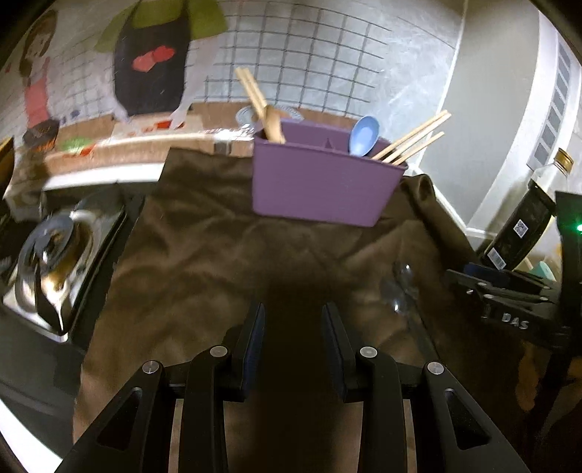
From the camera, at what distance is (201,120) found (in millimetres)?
347

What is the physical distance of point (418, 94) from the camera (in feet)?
1.04

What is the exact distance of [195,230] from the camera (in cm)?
24.8

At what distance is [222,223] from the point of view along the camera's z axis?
0.869 ft

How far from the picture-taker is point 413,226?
32.0 cm

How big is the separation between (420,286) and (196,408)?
0.28 meters

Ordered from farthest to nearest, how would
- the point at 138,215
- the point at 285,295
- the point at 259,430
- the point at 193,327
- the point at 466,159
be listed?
the point at 466,159 → the point at 138,215 → the point at 285,295 → the point at 193,327 → the point at 259,430

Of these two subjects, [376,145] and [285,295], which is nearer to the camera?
[285,295]

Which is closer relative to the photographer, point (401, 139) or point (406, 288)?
point (406, 288)

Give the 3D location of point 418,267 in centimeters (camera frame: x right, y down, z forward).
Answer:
(17.3, 4.0, 27.2)

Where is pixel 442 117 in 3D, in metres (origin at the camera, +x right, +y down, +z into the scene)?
(0.202, -0.162, 0.224)

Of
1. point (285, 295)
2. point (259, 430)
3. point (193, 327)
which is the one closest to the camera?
point (259, 430)

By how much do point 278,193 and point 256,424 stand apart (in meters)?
0.24

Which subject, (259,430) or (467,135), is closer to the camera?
(259,430)

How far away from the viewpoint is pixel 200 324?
0.18 metres

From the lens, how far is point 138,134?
342 mm

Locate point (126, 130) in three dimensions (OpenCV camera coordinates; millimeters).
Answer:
(-325, -216, 329)

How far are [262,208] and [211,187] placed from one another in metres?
0.09

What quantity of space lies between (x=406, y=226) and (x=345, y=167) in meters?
0.15

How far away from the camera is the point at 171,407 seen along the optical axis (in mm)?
57

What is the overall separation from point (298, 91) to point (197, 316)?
1.176 feet

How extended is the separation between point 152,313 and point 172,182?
0.20 metres

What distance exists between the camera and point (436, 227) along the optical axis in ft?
0.99
